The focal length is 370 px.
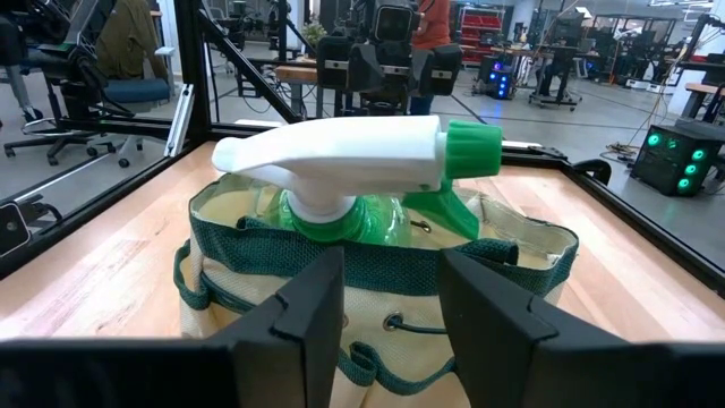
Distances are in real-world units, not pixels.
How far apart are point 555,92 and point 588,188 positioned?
5.050 metres

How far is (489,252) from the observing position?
0.168 meters

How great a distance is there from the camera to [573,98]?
4.930 metres

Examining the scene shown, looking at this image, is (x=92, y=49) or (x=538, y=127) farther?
(x=538, y=127)

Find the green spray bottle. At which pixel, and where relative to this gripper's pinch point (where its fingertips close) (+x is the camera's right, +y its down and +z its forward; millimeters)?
(352, 215), offset (-14, -13, 54)

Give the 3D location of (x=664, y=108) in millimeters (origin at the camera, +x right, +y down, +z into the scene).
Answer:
(2919, -910, 3507)

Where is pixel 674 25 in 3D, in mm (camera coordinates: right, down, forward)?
(3604, -2036, 4198)

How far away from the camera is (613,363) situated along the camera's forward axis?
0.043m

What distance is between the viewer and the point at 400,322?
166 millimetres

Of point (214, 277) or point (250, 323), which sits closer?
point (250, 323)

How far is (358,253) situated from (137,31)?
3.215m

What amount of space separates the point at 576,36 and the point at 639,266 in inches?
201.99

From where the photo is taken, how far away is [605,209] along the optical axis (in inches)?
22.37

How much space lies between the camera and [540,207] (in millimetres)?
557

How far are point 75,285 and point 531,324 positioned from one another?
15.65 inches

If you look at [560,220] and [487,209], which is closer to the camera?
[487,209]

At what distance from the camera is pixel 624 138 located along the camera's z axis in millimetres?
3699

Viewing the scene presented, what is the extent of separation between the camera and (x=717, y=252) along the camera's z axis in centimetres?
211.4
